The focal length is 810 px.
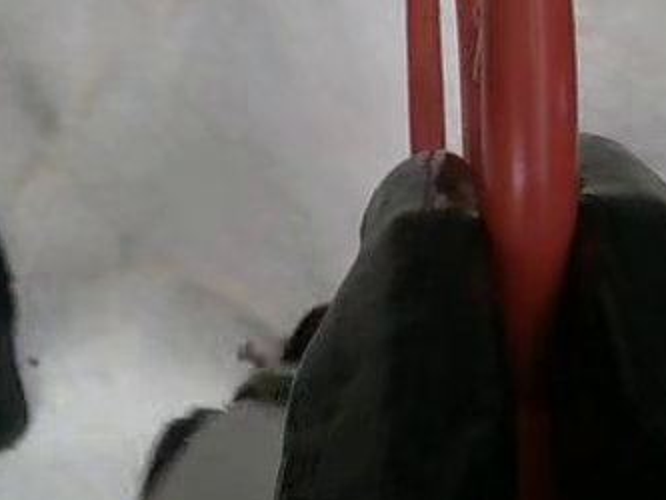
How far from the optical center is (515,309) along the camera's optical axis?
2.71 inches

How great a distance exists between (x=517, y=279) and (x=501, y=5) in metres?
0.024

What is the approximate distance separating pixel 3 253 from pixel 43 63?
148 millimetres

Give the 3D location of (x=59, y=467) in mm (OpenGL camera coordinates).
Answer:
(-207, -163, -640)

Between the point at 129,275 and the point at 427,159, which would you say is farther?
the point at 129,275

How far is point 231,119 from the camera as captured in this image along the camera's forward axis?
24.13 inches

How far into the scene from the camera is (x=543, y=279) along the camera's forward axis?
2.69 inches

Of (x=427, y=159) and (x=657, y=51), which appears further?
(x=657, y=51)

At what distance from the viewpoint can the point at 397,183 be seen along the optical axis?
0.083 metres

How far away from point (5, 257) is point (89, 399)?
12.5 centimetres

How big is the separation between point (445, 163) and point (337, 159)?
0.536 metres

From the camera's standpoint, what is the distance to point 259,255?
2.033ft

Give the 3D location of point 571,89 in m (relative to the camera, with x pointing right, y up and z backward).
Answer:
(0.021, 0.014, -0.069)

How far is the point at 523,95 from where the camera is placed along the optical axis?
68mm

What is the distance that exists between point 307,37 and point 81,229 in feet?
0.741

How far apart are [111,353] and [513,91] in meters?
0.597

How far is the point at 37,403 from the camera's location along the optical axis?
636 mm

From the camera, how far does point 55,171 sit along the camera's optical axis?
0.618m

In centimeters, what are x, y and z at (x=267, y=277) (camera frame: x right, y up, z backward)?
(-5.0, -1.9, -62.1)

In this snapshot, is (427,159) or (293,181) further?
(293,181)

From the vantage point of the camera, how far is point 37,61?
2.004 ft
